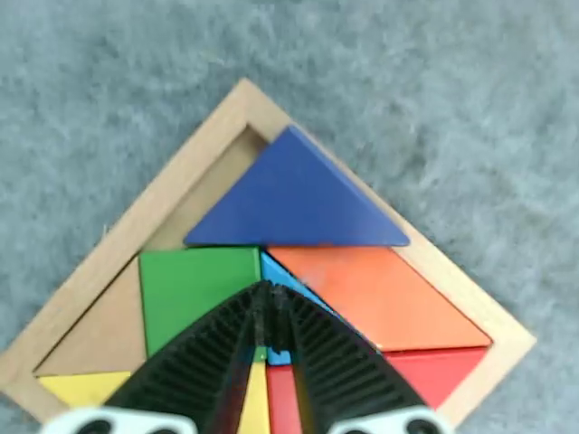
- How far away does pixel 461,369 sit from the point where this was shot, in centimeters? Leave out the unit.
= 12.5
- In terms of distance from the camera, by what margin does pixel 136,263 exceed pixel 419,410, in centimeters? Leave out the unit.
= 4.4
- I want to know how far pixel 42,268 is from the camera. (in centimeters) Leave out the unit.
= 12.8
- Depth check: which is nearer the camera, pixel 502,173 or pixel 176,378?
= pixel 176,378
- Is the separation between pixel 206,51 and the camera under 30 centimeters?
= yep
